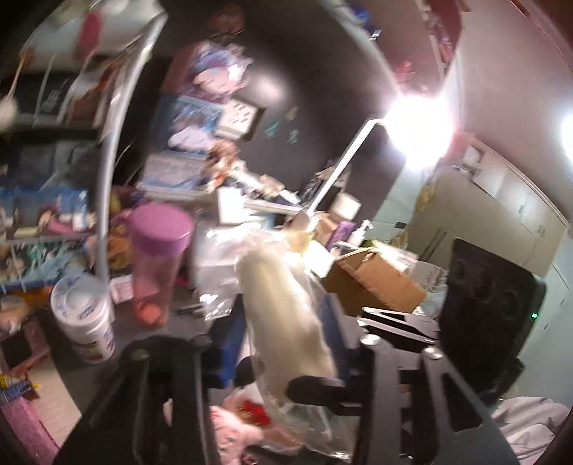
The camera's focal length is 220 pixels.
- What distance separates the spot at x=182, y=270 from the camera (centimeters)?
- About 38.3 centimeters.
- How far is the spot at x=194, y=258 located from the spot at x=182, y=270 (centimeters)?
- About 8.7 centimeters.
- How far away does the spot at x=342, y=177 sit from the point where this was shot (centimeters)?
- About 75.0 centimeters.
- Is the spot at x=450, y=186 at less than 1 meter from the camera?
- No.
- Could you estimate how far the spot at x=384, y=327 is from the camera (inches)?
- About 5.9 inches.
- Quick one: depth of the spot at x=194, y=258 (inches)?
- About 12.6 inches.
